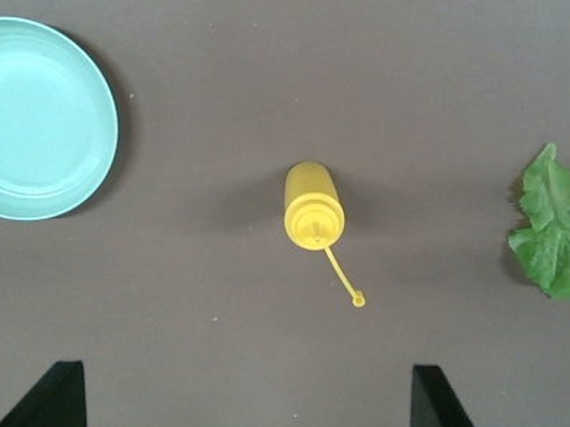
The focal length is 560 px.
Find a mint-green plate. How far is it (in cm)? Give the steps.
Location: (13, 104)
Edges: (15, 17), (15, 219)
Apparent size = 219 − 17 = 202 px
Physical size ≈ 19.8 cm
Distance = focal length × physical size / apparent size = 560 × 19.8 / 202 = 54.9 cm
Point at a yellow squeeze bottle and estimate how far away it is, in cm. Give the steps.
Location: (313, 219)
Edges: (295, 243), (341, 232)
Apparent size = √((341 − 295)² + (243 − 232)²) = 47 px
Physical size ≈ 3.7 cm
Distance = focal length × physical size / apparent size = 560 × 3.7 / 47 = 44.1 cm
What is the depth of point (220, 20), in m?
0.54
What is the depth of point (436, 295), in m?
0.61
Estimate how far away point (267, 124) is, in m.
0.56
